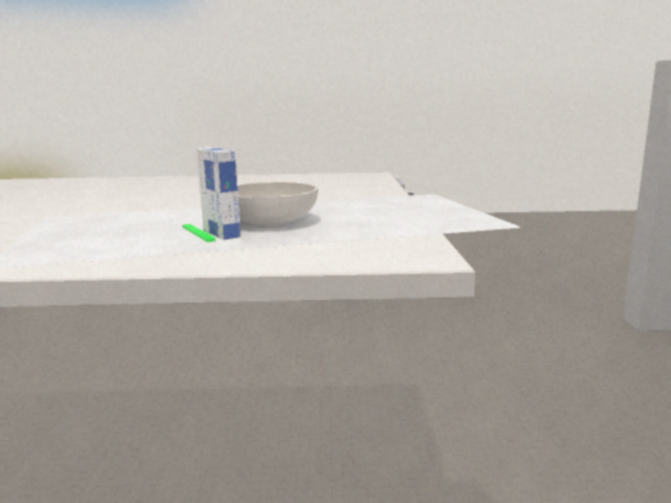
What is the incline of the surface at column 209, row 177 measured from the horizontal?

roughly 90°

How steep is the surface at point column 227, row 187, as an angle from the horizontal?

roughly 89°

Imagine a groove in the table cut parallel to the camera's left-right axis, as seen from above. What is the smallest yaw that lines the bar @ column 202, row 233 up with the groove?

roughly 58°

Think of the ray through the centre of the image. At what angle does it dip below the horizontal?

roughly 15°

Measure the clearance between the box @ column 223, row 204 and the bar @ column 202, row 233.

roughly 0.006 m

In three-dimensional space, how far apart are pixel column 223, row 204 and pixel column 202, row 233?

roughly 0.054 m

